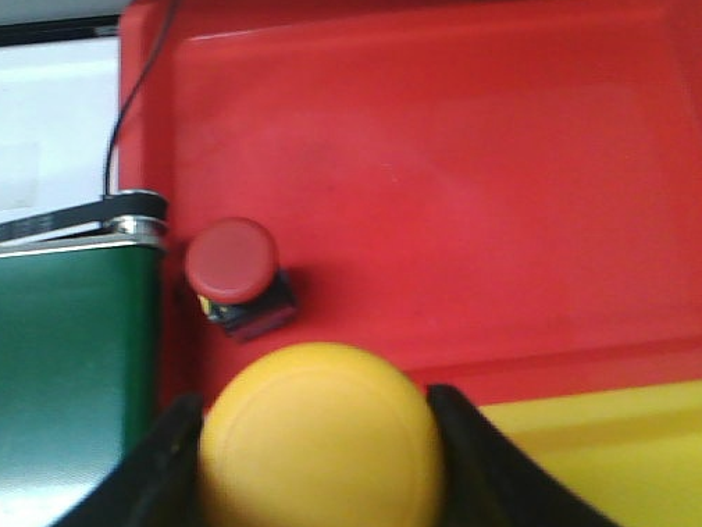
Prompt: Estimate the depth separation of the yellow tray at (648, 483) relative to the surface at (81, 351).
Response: About 4.7 centimeters

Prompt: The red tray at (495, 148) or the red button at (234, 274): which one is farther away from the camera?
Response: The red tray

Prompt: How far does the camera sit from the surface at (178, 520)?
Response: About 8.6 centimeters

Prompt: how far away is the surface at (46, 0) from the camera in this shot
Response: About 38.9 centimeters

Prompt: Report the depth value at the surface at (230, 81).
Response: About 39.8 centimeters

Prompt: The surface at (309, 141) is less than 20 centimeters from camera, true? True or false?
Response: False

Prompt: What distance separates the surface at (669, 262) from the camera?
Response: About 36.1 centimeters

